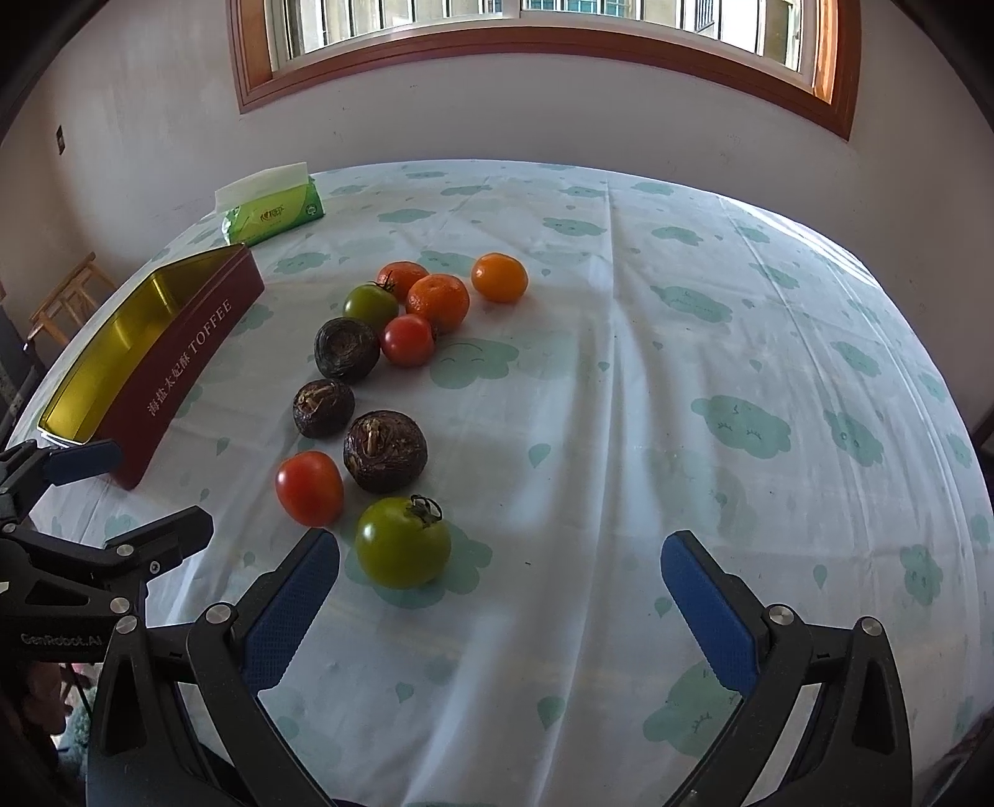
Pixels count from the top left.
So to get the green tomato near (402, 536) to the small red tomato near (409, 340), are we moving it closer to the camera or farther from the camera? farther
Against the green tomato near (402, 536), is the small red tomato near (409, 340) down or up in the picture? up
Does the dark brown fruit near (384, 452) come in narrower than 70 mm? Reply YES or NO. YES
